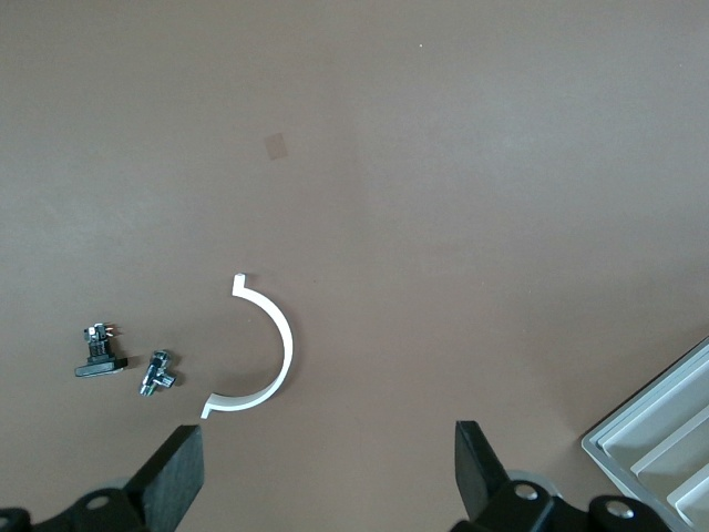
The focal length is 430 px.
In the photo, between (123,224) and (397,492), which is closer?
(123,224)

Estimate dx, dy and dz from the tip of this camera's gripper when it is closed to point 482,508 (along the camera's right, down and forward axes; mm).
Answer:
(44, 1, -50)

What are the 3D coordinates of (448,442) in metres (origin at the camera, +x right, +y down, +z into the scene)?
(0.124, 0.237, 0.589)

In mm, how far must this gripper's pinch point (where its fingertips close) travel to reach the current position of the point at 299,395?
429

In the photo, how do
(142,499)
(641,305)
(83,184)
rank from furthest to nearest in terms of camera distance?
(641,305), (83,184), (142,499)

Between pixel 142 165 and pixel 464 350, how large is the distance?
476mm

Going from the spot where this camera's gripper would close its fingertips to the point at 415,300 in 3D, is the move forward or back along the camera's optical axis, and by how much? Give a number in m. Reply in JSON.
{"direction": "forward", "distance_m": 0.397}

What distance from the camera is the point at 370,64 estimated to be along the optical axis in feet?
1.70

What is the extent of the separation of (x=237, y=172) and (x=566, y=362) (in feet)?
1.64

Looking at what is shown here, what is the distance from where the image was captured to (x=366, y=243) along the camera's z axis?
21.62 inches

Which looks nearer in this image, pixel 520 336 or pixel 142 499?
pixel 142 499

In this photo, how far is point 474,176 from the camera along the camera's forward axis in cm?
54.0

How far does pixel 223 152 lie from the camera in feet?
1.74

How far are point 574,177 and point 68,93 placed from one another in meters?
0.64

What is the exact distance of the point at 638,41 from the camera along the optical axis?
52.1 centimetres

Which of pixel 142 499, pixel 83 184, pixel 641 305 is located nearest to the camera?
pixel 142 499

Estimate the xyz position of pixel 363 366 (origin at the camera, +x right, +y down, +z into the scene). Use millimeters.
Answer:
(8, 127, 571)

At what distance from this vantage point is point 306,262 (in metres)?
0.55

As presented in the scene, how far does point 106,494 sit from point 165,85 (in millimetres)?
527

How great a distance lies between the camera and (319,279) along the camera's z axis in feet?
1.82

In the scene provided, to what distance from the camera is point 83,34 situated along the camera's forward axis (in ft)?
1.67

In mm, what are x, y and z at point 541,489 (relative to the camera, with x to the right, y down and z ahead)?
(45, 54, 104)

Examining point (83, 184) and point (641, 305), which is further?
point (641, 305)

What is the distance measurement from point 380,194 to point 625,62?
342 mm

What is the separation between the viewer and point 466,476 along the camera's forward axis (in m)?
0.13

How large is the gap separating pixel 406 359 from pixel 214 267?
277 mm

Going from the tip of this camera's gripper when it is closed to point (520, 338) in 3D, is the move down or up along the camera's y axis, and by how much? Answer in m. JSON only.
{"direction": "down", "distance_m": 0.028}
